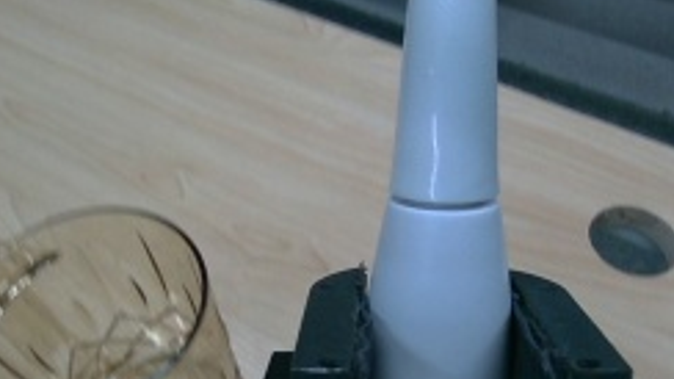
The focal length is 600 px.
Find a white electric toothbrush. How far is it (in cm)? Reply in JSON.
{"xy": [440, 289], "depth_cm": 8.5}
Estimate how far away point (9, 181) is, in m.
0.348
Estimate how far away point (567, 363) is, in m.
0.074
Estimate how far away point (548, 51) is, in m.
1.404
